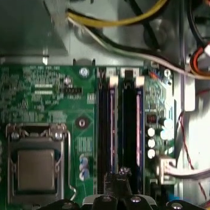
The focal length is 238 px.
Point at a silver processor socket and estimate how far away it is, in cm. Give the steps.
Location: (36, 170)
Opposite edges: (36, 150), (36, 191)
Size in pixels = 191 − 150 = 41 px
Real size ≈ 3.4 cm
Depth = focal length × real size / size in pixels = 238 × 3.4 / 41 = 19.7 cm
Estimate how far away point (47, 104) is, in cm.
20.1
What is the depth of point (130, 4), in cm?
21.8
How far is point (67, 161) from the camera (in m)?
0.199
